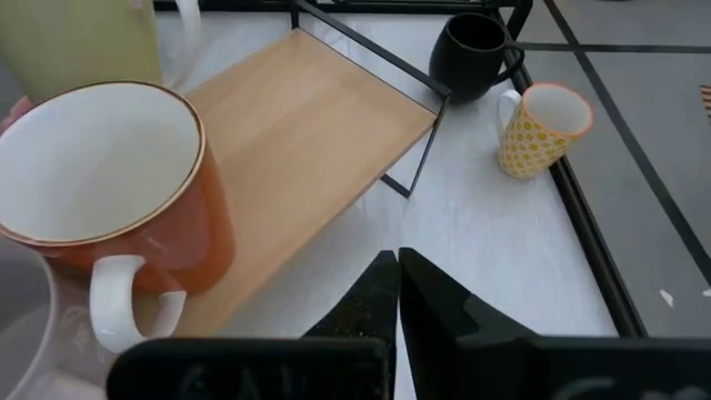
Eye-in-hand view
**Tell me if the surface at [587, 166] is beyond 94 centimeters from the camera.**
Yes.

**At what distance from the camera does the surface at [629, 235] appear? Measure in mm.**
1456 millimeters.

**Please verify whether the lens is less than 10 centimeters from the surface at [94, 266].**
No.

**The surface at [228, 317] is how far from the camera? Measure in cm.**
24.4 centimeters.

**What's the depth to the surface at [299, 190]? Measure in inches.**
11.8 inches.

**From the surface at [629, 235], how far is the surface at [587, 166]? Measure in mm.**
355 millimeters.

